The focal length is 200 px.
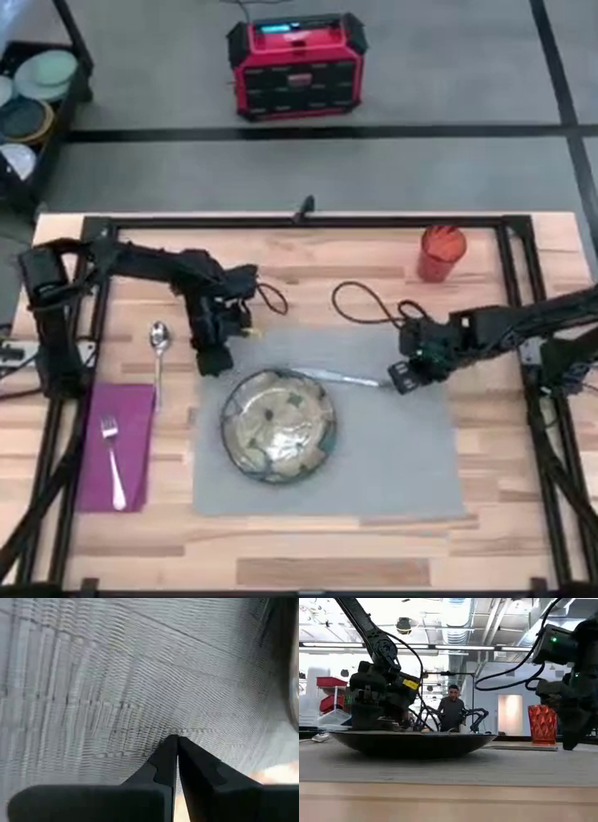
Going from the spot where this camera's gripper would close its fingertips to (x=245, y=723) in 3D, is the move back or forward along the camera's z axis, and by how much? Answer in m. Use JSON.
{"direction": "forward", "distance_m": 0.026}

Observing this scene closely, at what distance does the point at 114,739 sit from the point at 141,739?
0.013 meters

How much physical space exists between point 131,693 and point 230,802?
0.055 metres

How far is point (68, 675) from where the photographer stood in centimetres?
7.1

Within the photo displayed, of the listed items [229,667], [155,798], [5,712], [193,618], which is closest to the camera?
[155,798]

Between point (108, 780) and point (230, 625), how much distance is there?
9.6cm

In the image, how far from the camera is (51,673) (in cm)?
6.8

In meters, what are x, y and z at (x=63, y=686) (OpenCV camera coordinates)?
(-0.029, -0.008, 0.071)

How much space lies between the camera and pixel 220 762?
0.238 ft

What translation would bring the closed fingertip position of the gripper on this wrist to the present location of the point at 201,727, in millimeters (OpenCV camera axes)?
(14, -10, 6)

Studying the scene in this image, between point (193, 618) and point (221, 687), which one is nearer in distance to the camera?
point (193, 618)

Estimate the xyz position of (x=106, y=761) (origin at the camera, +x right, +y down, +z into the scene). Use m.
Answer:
(-0.019, 0.023, 0.091)

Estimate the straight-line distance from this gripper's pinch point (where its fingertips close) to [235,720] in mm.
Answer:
46

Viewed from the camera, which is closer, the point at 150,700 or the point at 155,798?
the point at 155,798

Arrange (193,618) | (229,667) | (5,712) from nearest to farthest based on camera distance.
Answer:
(5,712) < (193,618) < (229,667)

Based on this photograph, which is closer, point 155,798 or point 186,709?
point 155,798

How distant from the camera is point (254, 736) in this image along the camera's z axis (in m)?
0.145

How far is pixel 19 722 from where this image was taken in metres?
0.068

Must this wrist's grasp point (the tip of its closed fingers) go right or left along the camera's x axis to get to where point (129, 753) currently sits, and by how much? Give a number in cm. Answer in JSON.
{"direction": "left", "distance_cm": 2.5}

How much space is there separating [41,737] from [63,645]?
1.32 inches

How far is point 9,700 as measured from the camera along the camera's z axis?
6.5 cm

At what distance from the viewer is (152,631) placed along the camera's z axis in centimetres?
8.0

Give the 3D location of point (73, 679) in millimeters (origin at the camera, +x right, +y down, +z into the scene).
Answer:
(-26, -11, 72)

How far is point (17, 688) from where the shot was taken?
0.065 meters

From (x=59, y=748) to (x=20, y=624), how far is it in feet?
0.143

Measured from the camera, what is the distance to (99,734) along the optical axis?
0.085 metres

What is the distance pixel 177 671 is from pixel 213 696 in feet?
0.100
